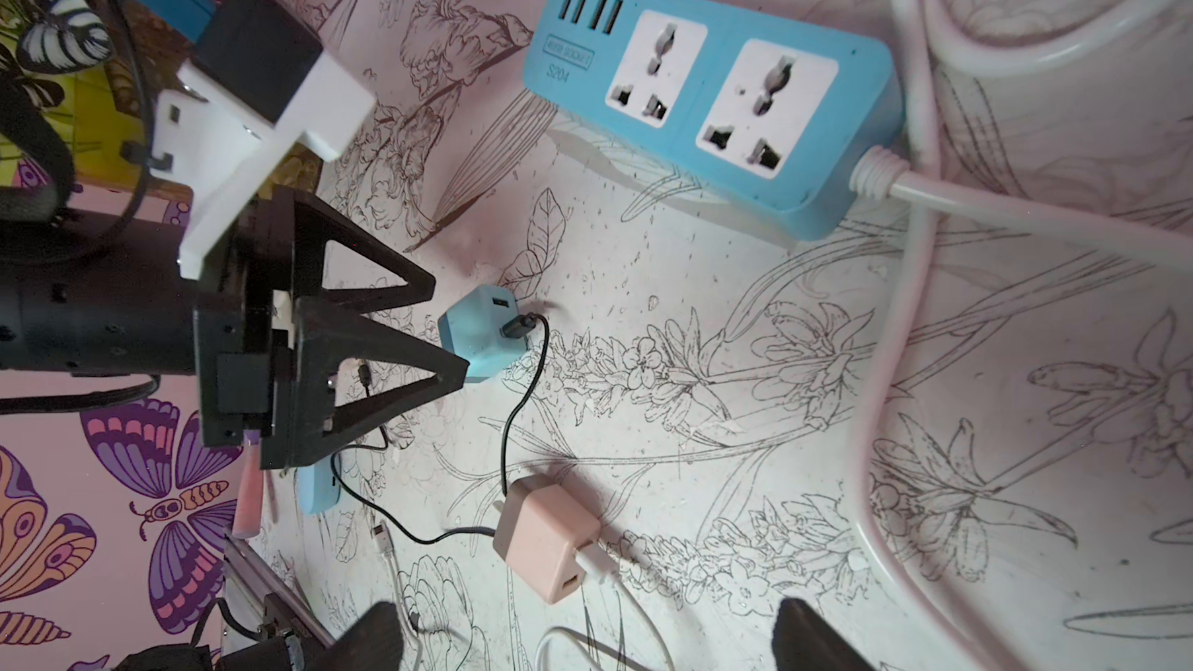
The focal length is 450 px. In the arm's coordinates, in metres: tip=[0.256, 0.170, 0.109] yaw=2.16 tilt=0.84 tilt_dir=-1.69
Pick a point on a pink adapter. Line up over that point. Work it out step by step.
Pink adapter: at (545, 535)
Where the gripper would land: (757, 525)
Gap right in the picture ≈ -0.089 m
Gap up in the picture ≈ -0.014 m
Picture right, in the arm's axes = (cos(yaw), sin(yaw)) = (cos(2.16), sin(2.16)) = (-0.556, 0.831)
Picture up, in the arm's axes = (-sin(yaw), cos(yaw)) = (-0.831, -0.556)
Move = gap right * picture right + gap up * picture up = -0.089 * (-0.556, 0.831) + (-0.014) * (-0.831, -0.556) = (0.061, -0.066) m
Target = tip + move = (0.256, 0.170) + (0.061, -0.066) = (0.317, 0.104) m
Length of the move = sqrt(0.061^2 + (-0.066)^2) = 0.090 m
Lined up to begin with (within 0.02 m)? 0.090 >= 0.02, so no
